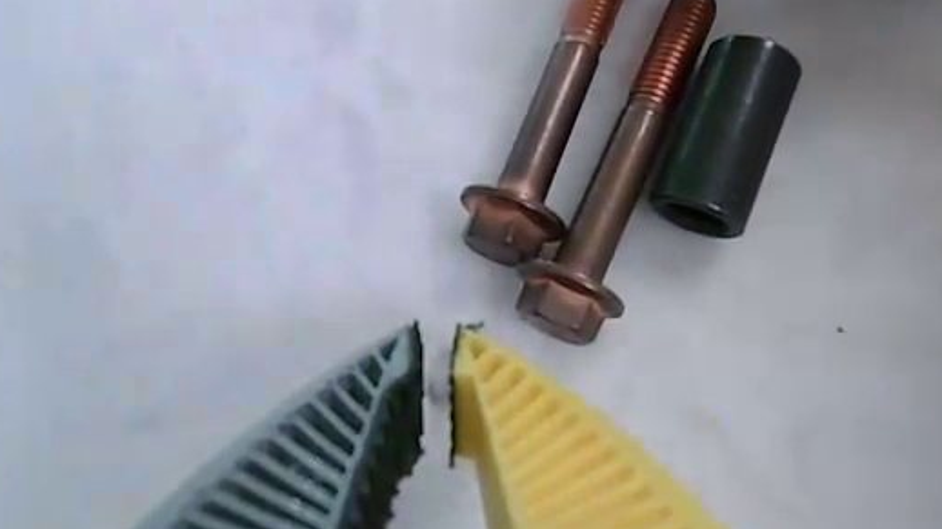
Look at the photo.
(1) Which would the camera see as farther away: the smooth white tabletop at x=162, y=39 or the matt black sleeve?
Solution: the smooth white tabletop
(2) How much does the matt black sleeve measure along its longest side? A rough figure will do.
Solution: 0.04 m
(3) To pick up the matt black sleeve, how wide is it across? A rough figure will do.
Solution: 0.02 m
